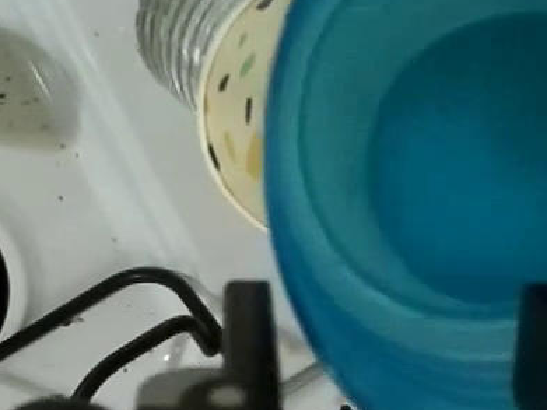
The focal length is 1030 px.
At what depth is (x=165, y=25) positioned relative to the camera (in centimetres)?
34.5

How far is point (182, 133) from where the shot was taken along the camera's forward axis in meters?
0.408

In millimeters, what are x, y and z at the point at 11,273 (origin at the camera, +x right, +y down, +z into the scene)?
(-111, 29, 427)

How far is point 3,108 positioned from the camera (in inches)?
15.71

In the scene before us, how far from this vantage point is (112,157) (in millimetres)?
416

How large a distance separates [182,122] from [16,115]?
0.066 m

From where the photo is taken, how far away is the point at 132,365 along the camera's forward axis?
0.456 metres

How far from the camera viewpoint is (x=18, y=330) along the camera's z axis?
0.438m

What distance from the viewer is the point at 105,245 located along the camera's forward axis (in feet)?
1.445

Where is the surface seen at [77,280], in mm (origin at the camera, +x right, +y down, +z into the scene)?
(-86, 33, 442)

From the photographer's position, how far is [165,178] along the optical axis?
1.359ft

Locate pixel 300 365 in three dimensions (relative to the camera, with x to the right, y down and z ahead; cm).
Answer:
(1.2, 7.6, 48.1)

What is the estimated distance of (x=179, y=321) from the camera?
1.300 ft
